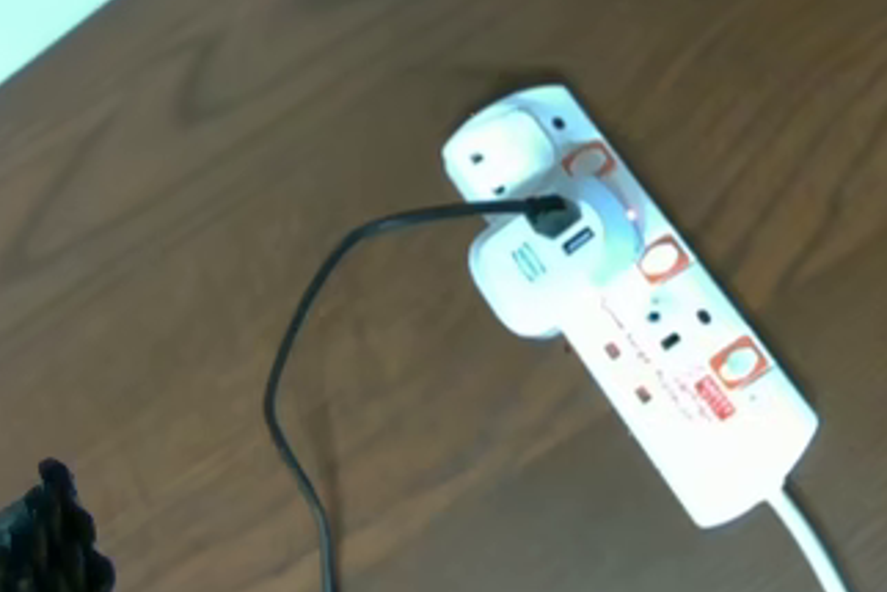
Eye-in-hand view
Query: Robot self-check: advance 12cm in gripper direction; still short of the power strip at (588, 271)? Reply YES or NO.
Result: YES
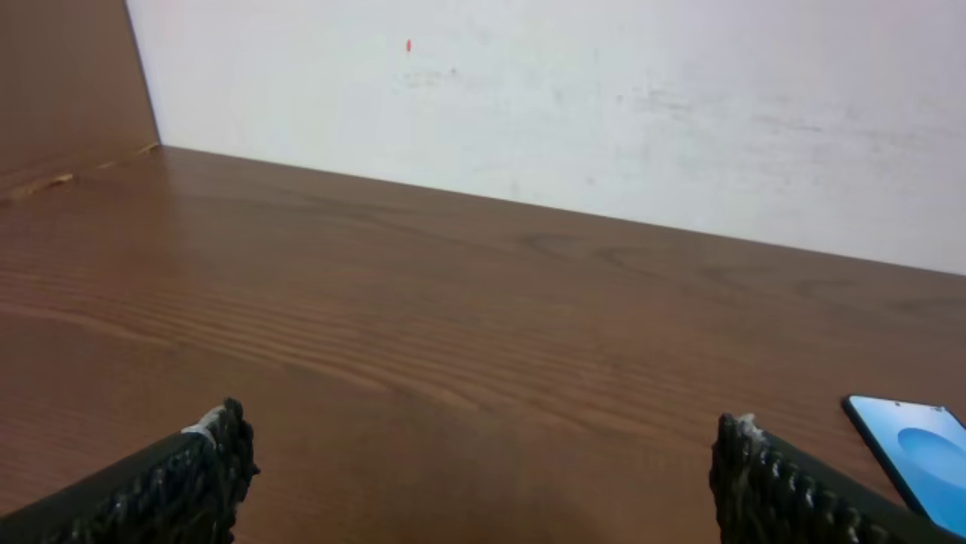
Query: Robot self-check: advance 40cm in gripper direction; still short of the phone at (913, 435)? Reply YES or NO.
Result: NO
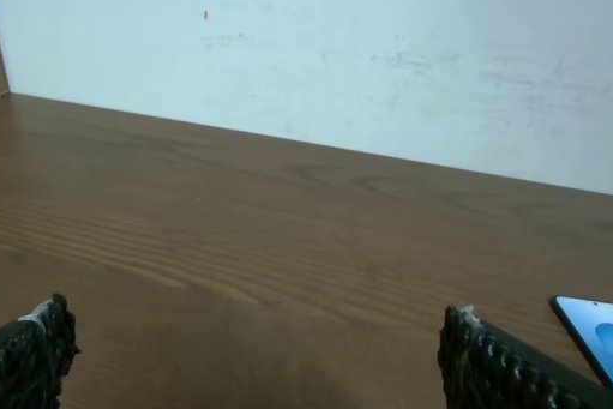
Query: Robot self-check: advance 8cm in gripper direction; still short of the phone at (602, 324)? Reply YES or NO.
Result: YES
